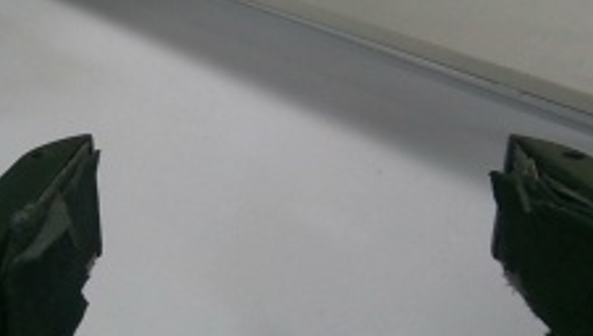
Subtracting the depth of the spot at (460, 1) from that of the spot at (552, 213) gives -164 mm.
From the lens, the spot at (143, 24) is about 307 mm away.
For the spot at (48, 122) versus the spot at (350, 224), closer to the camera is the spot at (350, 224).
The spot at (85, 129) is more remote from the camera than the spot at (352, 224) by 55 mm.
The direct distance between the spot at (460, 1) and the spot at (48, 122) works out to 202 mm.
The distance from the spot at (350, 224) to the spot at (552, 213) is 126 mm.
